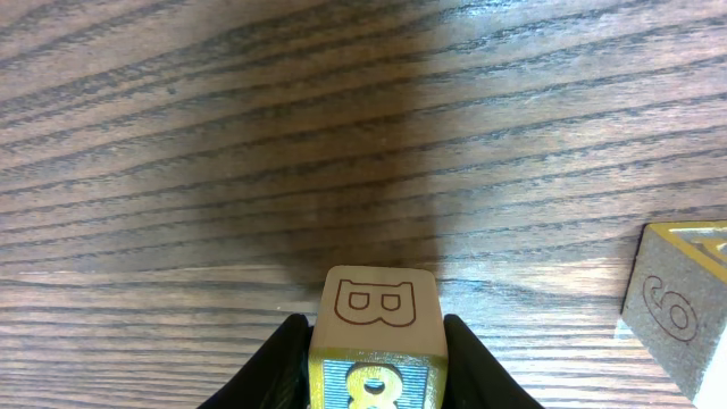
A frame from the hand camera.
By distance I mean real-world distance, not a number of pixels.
Euclidean distance pixel (350, 342) to pixel (560, 252) - 62 millimeters
pixel (397, 44) depth estimate - 79 millimeters
depth to pixel (585, 147) - 86 millimeters
pixel (212, 152) depth - 92 millimeters
greater camera distance (pixel (350, 342), pixel (560, 252)) - Pixel (560, 252)
pixel (485, 227) range from camera - 96 millimeters
range to pixel (150, 48) - 82 millimeters
